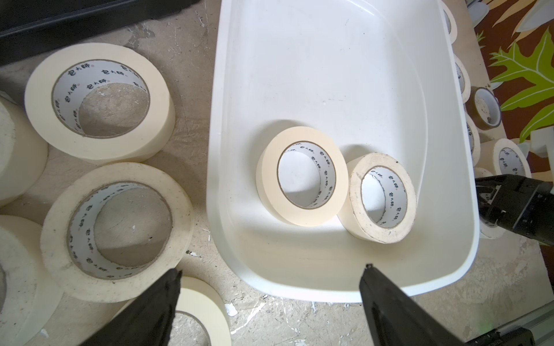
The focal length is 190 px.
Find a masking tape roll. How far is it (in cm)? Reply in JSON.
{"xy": [303, 139], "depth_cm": 24.5}
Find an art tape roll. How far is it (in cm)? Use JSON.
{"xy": [85, 66], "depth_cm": 19.6}
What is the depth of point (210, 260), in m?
0.225
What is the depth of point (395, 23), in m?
0.366
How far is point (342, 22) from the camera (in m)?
0.358
